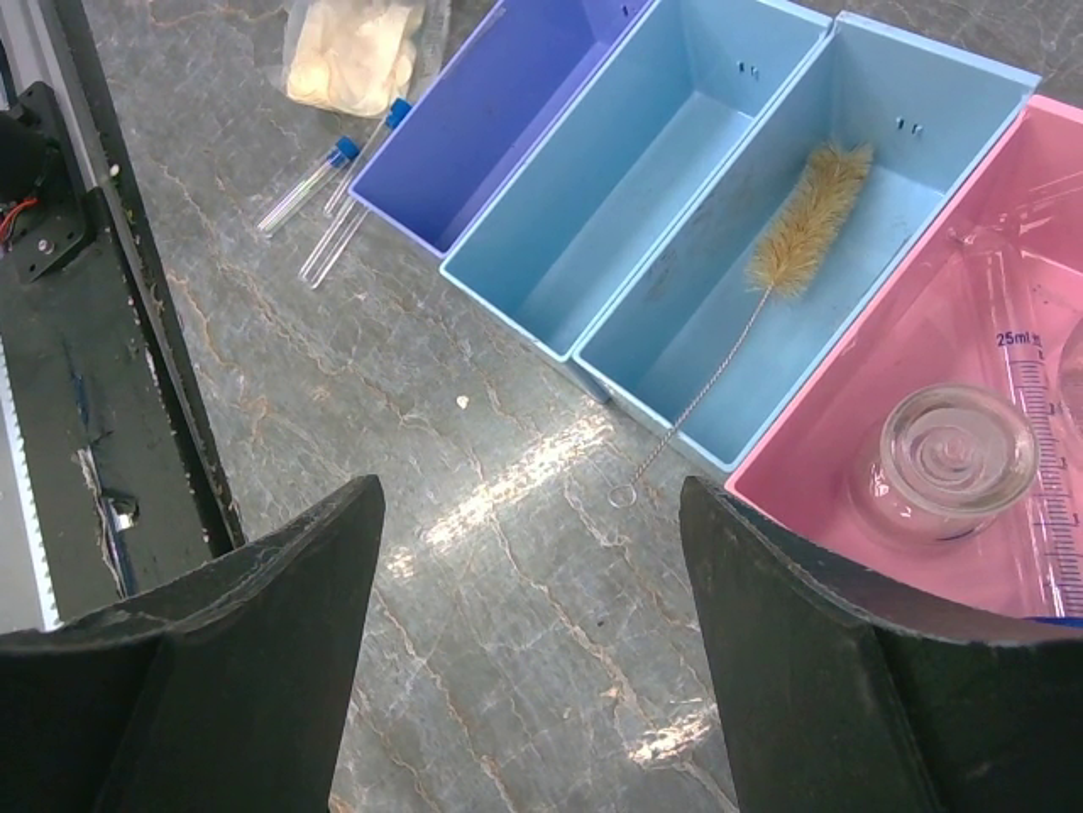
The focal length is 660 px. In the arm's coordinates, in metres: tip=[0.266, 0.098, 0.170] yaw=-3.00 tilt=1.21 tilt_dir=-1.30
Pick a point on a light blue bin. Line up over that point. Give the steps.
Light blue bin: at (931, 105)
Spot straight below the gripper: (646, 562)
Error right in the image ~ 0.128 m
Error up in the image ~ 0.161 m
Image right, in the arm's axes = (cos(yaw), sin(yaw)) = (cos(-3.00), sin(-3.00)) = (-0.990, -0.141)
Image up, in the arm's axes = (-sin(yaw), cos(yaw)) = (0.141, -0.990)
Move = error right * image right + error up * image up = 0.128 * (-0.990, -0.141) + 0.161 * (0.141, -0.990) = (-0.104, -0.177) m
Goal = tip + move = (0.266, 0.098) + (-0.104, -0.177) = (0.162, -0.079) m
Distance to move = sqrt((-0.104)**2 + (-0.177)**2) = 0.205 m
Lined up to begin with (within 0.02 m)? 0.205 >= 0.02, so no
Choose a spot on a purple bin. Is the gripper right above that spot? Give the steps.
Purple bin: at (532, 55)
Spot straight below the gripper: (646, 562)
Error right in the image ~ -0.038 m
Error up in the image ~ 0.258 m
Image right, in the arm's axes = (cos(yaw), sin(yaw)) = (cos(-3.00), sin(-3.00)) = (-0.990, -0.141)
Image up, in the arm's axes = (-sin(yaw), cos(yaw)) = (0.141, -0.990)
Move = error right * image right + error up * image up = -0.038 * (-0.990, -0.141) + 0.258 * (0.141, -0.990) = (0.074, -0.250) m
Goal = tip + move = (0.266, 0.098) + (0.074, -0.250) = (0.340, -0.152) m
Distance to move = sqrt(0.074**2 + (-0.250)**2) = 0.261 m
Lined up (within 0.02 m)? 0.261 >= 0.02, so no
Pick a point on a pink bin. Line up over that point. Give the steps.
Pink bin: at (911, 342)
Spot straight below the gripper: (646, 562)
Error right in the image ~ 0.118 m
Error up in the image ~ 0.085 m
Image right, in the arm's axes = (cos(yaw), sin(yaw)) = (cos(-3.00), sin(-3.00)) = (-0.990, -0.141)
Image up, in the arm's axes = (-sin(yaw), cos(yaw)) = (0.141, -0.990)
Move = error right * image right + error up * image up = 0.118 * (-0.990, -0.141) + 0.085 * (0.141, -0.990) = (-0.105, -0.101) m
Goal = tip + move = (0.266, 0.098) + (-0.105, -0.101) = (0.161, -0.003) m
Distance to move = sqrt((-0.105)**2 + (-0.101)**2) = 0.146 m
Lined up to begin with (within 0.02 m)? 0.146 >= 0.02, so no
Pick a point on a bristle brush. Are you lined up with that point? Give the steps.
Bristle brush: at (796, 244)
Spot straight below the gripper: (646, 562)
Error right in the image ~ 0.074 m
Error up in the image ~ 0.118 m
Image right, in the arm's axes = (cos(yaw), sin(yaw)) = (cos(-3.00), sin(-3.00)) = (-0.990, -0.141)
Image up, in the arm's axes = (-sin(yaw), cos(yaw)) = (0.141, -0.990)
Move = error right * image right + error up * image up = 0.074 * (-0.990, -0.141) + 0.118 * (0.141, -0.990) = (-0.057, -0.127) m
Goal = tip + move = (0.266, 0.098) + (-0.057, -0.127) = (0.209, -0.029) m
Distance to move = sqrt((-0.057)**2 + (-0.127)**2) = 0.139 m
Lined up (within 0.02 m)? 0.139 >= 0.02, so no
